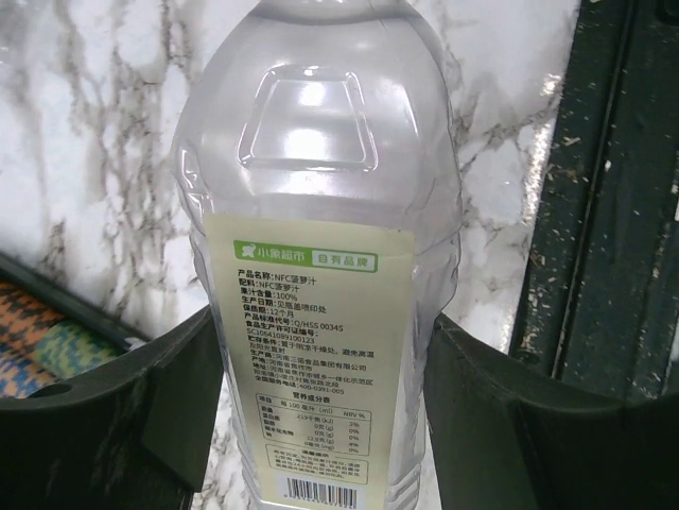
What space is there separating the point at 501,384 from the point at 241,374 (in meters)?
0.079

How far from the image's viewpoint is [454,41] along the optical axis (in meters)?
0.296

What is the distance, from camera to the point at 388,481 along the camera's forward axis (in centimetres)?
15.0

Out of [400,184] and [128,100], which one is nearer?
[400,184]

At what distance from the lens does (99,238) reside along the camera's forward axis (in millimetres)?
350

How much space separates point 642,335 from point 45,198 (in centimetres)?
47.9

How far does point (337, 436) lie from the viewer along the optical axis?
0.445 feet

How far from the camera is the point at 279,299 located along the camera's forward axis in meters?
0.107

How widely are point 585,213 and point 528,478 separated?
280 mm

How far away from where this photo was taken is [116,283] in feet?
1.137

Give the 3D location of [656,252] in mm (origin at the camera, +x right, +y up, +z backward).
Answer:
(207, 5, -271)

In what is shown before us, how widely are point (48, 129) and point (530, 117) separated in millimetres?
396

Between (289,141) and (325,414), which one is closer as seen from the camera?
(289,141)

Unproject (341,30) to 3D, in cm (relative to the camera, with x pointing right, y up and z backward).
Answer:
(0.0, 5.1, -9.1)

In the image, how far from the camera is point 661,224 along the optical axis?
27.1cm

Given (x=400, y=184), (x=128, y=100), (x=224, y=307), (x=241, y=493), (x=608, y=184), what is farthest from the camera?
(x=128, y=100)

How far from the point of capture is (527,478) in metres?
0.062
